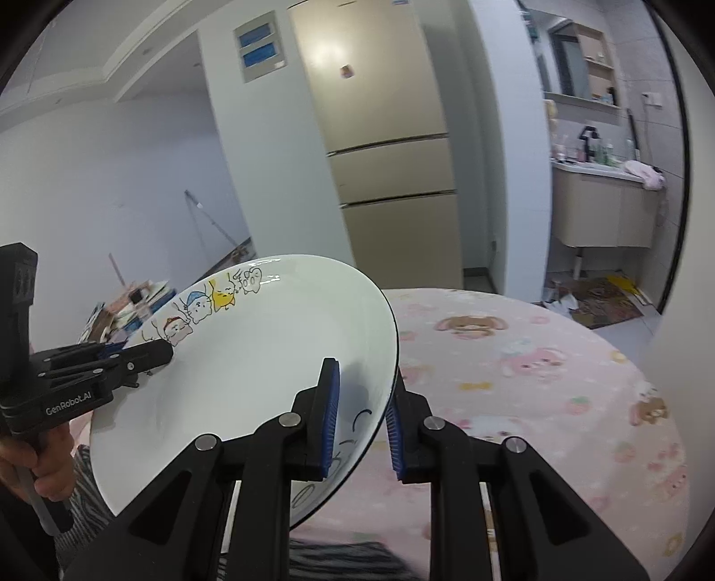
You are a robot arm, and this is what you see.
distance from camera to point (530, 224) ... 3.6 feet
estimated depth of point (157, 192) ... 7.2 feet
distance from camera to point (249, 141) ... 5.2 feet
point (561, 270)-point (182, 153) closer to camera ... Point (561, 270)
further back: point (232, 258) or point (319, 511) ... Point (232, 258)
